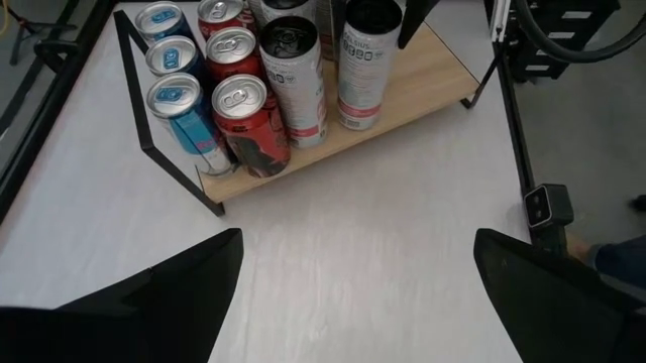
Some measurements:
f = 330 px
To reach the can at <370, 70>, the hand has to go right.
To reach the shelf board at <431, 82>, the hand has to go right.
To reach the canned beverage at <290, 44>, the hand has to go left.
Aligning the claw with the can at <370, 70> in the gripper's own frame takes 3.5 cm to the right and 5.2 cm up.
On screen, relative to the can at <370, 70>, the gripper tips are lower.
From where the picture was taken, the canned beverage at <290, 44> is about 29.6 cm away.
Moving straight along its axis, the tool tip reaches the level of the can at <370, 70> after 26.0 cm.
